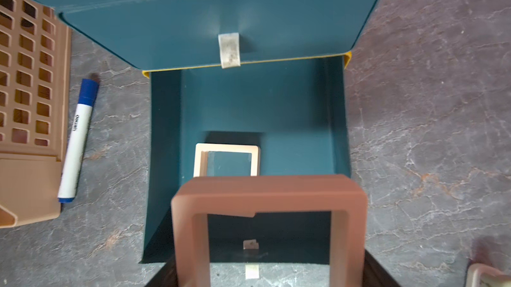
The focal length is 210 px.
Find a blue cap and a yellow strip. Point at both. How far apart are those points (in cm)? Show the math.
Blue cap: at (89, 88), depth ≈ 27.3 cm
Yellow strip: at (346, 54), depth ≈ 18.2 cm
Offset across the image ≈ 29.6 cm
Depth offset = 27.3 - 18.2 = 9.1 cm
Total distance = √(offset across the image² + depth offset²) = √(29.6² + 9.1²) = 31.0 cm
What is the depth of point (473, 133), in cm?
23.0
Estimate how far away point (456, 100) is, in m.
0.24
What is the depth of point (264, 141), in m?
0.25
